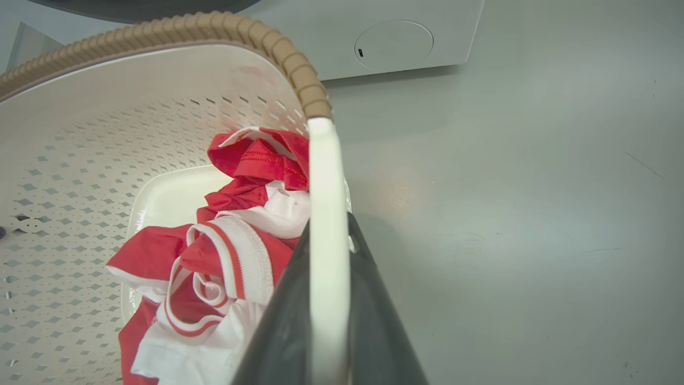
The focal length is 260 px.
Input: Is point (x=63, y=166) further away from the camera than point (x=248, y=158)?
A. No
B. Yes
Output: B.
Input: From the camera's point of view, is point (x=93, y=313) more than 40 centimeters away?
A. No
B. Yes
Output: A.
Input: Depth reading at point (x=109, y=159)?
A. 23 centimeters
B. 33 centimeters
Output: A.
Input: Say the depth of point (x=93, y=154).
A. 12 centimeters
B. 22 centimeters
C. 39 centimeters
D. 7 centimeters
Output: B.
